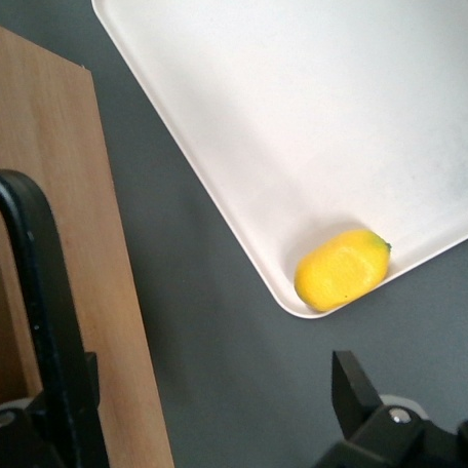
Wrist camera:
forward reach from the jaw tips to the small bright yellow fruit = 6 inches
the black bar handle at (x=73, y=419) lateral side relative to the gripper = Left
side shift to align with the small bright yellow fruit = Right: 4 inches
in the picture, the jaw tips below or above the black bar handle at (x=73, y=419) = Above
